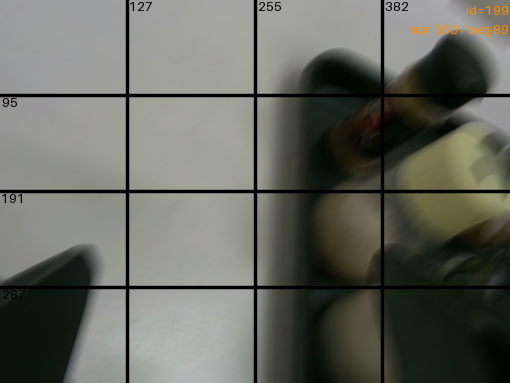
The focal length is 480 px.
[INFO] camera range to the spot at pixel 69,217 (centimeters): 22.7
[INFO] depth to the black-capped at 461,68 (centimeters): 26.2
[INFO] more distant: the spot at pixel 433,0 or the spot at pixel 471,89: spot at pixel 433,0
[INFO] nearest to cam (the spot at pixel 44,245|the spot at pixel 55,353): spot at pixel 55,353
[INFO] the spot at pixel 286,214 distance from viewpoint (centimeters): 29.7
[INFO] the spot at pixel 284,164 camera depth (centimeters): 31.2
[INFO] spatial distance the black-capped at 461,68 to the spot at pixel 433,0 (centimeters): 30.2
